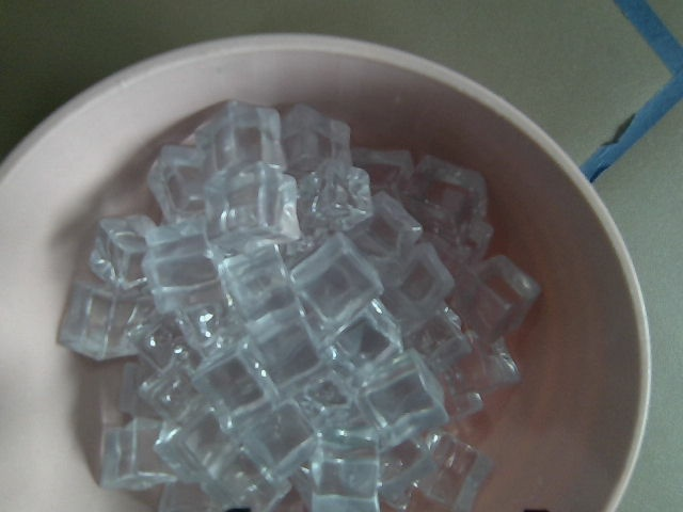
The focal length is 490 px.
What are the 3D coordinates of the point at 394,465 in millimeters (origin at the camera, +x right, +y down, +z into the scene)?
(20, 80, 188)

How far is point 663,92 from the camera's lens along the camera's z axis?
0.725 ft

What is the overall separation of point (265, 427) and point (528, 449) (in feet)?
0.32

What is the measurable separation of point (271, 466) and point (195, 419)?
1.28 inches

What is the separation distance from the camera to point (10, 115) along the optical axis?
210 millimetres

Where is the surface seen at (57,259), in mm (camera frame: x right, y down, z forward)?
(-96, 2, 166)

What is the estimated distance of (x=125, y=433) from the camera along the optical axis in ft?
0.60

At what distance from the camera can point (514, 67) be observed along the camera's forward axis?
0.22 m

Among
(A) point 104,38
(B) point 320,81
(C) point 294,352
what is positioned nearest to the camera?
(B) point 320,81

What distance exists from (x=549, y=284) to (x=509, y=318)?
0.02 metres

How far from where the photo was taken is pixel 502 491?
185mm

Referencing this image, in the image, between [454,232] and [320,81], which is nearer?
[320,81]

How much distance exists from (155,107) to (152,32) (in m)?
0.09

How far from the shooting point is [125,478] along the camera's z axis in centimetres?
18.0

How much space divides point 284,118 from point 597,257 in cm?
10.6

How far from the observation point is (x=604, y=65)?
0.713 feet

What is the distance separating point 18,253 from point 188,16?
0.392 feet

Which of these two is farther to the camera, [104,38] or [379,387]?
[104,38]

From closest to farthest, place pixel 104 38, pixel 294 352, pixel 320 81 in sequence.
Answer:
1. pixel 320 81
2. pixel 294 352
3. pixel 104 38

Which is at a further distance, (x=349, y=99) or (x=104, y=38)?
(x=104, y=38)

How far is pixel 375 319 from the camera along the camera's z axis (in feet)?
0.55

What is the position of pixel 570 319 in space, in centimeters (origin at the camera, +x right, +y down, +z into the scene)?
(7.7, 2.2, 16.6)

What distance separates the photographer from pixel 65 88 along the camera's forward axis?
209mm
